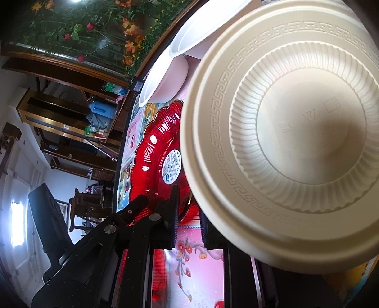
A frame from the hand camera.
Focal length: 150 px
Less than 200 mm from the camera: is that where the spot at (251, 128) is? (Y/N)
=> Y
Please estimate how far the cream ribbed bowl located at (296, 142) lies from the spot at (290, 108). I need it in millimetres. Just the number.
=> 25
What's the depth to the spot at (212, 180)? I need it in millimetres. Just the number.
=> 70
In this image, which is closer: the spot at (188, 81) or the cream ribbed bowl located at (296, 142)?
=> cream ribbed bowl located at (296, 142)
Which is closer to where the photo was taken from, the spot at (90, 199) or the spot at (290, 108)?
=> spot at (290, 108)
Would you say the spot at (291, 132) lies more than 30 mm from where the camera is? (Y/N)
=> Y
